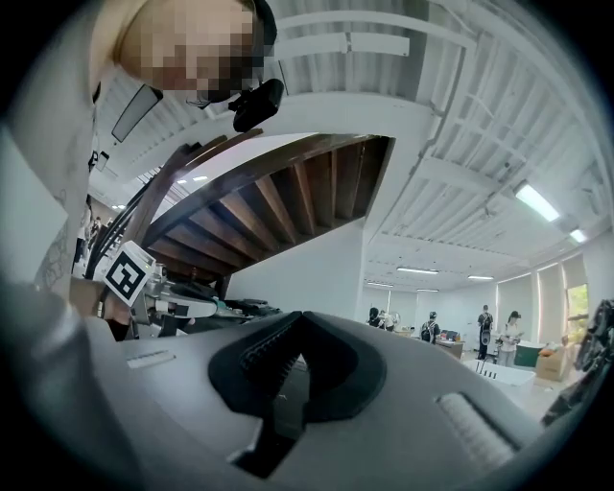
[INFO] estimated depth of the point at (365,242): 1.96 m.
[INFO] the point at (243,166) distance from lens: 0.85 m.
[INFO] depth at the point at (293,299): 1.73 m.
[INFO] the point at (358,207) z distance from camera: 1.78 m.
